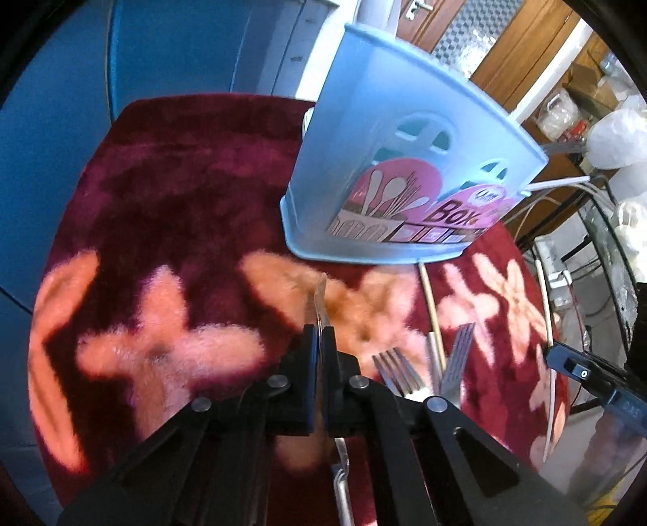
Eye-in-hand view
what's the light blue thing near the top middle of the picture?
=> it's a plastic box with a pink label on it.
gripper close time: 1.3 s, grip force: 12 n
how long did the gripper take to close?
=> 1.3 s
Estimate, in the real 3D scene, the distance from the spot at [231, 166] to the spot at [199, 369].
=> 16.2cm
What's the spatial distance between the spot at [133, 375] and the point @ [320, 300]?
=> 11.6cm
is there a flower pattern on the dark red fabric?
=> yes, there is
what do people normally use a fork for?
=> it's for picking up food and eating it.
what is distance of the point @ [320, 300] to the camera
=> 14.8cm
